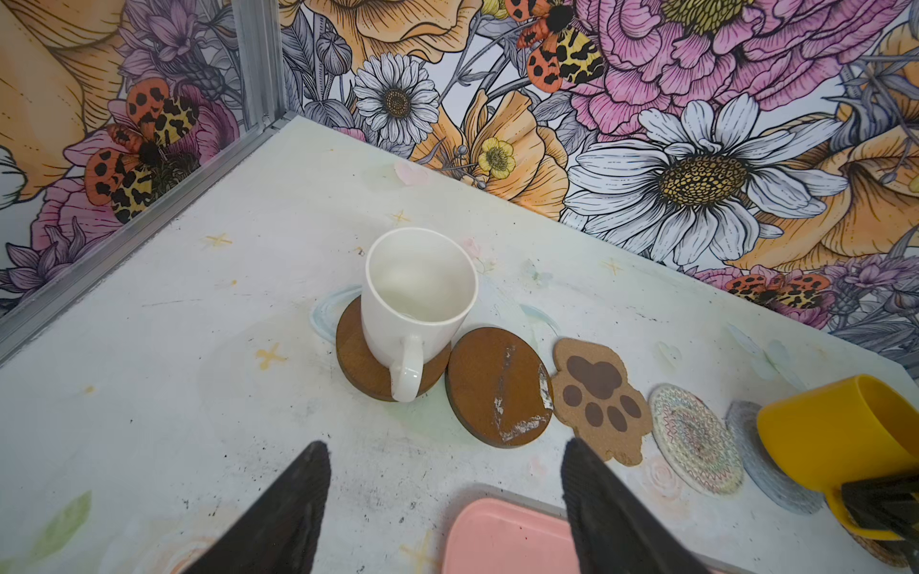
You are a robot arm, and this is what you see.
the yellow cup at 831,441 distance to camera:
11.7 inches
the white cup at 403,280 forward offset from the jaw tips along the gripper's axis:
7.3 inches
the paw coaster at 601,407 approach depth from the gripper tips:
6.9 inches
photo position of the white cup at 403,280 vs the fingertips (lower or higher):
higher
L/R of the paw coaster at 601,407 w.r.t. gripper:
right
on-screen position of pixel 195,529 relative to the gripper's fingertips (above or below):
below
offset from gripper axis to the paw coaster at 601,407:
right 6.3 inches, then down 6.8 inches
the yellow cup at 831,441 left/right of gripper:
right
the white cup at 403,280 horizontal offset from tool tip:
left 1.4 inches
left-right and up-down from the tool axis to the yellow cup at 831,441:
right 14.0 inches, then down 6.8 inches
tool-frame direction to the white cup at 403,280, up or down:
down
